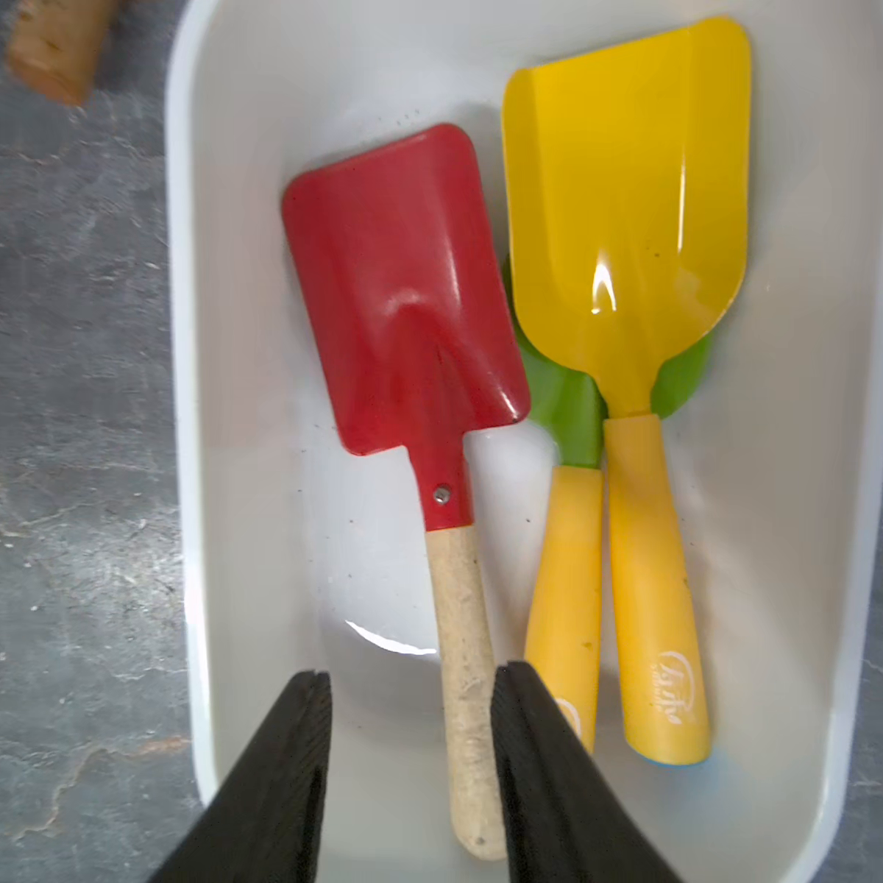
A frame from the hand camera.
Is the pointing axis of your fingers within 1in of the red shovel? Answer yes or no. No
